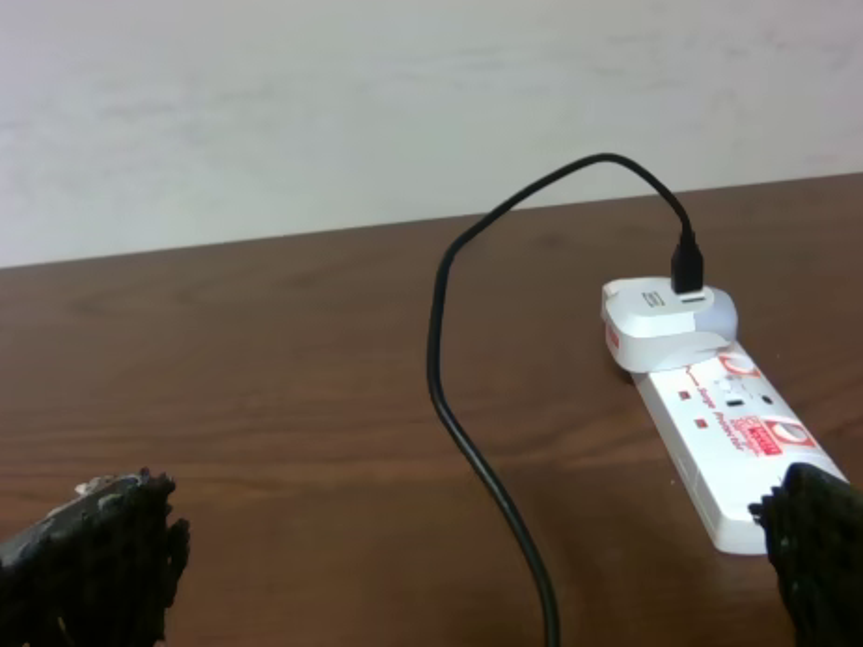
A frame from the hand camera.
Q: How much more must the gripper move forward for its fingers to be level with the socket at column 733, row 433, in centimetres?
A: around 16.7 centimetres
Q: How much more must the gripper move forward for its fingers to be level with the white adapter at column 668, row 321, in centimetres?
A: around 22.3 centimetres
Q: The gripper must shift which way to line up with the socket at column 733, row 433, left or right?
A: right
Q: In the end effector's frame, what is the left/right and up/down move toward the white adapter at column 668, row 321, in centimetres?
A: right: 11.3 centimetres, then down: 7.1 centimetres
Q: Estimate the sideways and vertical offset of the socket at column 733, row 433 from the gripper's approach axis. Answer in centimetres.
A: right: 13.2 centimetres, then down: 10.3 centimetres
